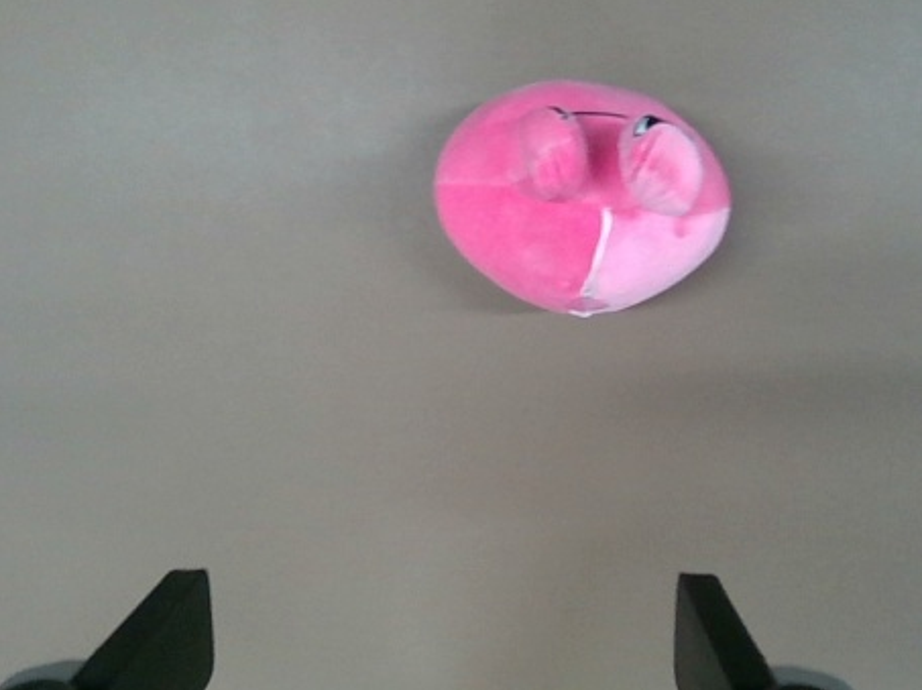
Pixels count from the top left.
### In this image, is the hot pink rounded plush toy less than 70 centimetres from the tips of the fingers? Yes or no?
Yes.

